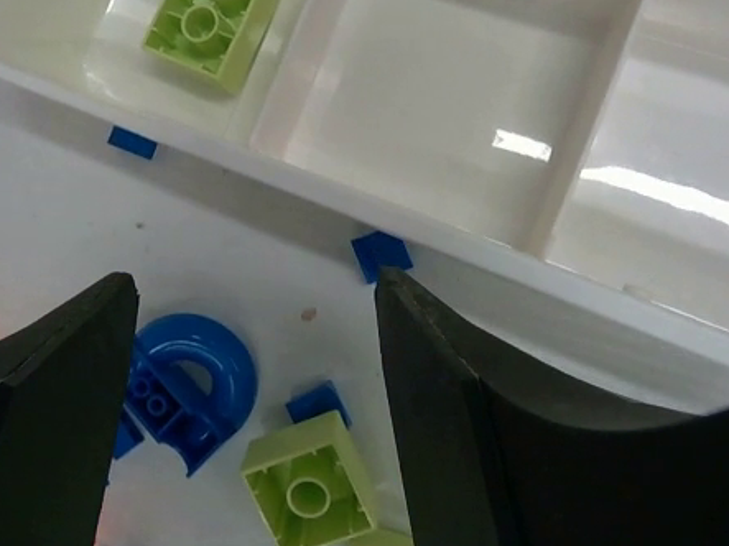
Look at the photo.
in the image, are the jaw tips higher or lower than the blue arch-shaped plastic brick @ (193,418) Higher
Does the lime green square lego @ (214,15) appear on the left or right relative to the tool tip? Left
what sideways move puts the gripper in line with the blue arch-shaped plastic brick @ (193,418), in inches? 0.9 inches to the left
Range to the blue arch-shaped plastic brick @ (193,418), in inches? 8.4 inches
